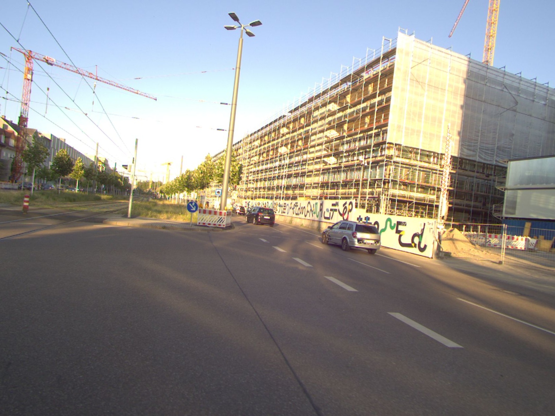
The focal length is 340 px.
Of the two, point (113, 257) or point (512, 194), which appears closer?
point (113, 257)

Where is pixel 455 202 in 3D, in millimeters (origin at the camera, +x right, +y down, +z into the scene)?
(23133, -613, 44182)

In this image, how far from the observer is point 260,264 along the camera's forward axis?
31.1 feet

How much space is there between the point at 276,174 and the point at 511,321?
63984 millimetres

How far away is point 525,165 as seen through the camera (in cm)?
3297

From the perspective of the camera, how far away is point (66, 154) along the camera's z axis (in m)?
40.4

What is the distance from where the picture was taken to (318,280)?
26.6 feet

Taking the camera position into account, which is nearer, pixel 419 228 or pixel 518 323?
pixel 518 323

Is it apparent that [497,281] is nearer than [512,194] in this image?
Yes

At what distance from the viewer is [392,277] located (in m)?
10.1

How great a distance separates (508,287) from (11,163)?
8085 centimetres

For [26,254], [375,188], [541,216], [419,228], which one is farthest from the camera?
[375,188]

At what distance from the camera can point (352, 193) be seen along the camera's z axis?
153 ft

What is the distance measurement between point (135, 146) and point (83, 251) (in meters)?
13.3

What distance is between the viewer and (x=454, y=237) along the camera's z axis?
24.0 metres

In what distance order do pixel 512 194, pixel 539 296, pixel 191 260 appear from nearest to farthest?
pixel 191 260, pixel 539 296, pixel 512 194

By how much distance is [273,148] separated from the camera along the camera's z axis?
74410 mm

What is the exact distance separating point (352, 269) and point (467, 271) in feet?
24.3

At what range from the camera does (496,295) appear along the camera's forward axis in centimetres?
950

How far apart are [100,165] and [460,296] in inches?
2848

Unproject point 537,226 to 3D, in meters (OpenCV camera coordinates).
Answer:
(24.11, 1.70, 31.47)

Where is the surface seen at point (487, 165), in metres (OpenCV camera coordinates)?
(27.61, -5.36, 44.76)

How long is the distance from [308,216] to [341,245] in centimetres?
1766
